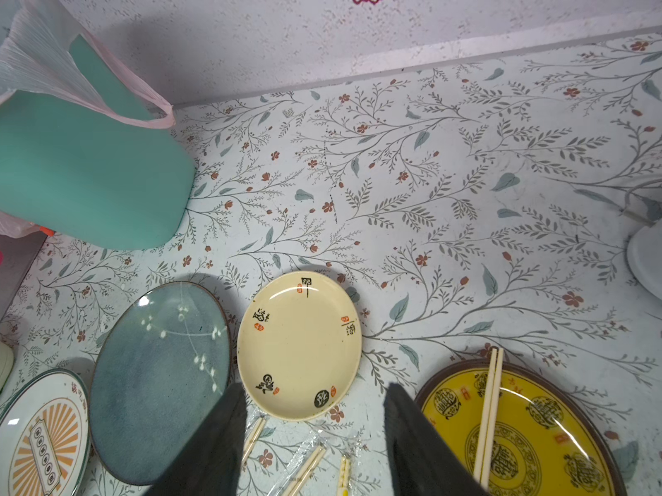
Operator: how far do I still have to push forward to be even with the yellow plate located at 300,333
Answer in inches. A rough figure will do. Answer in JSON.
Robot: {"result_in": 8}
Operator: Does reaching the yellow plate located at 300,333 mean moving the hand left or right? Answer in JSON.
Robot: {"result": "left"}
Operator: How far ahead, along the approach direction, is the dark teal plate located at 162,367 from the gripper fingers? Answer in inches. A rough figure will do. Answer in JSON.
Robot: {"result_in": 8}
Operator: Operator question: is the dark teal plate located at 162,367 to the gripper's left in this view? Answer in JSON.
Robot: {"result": true}
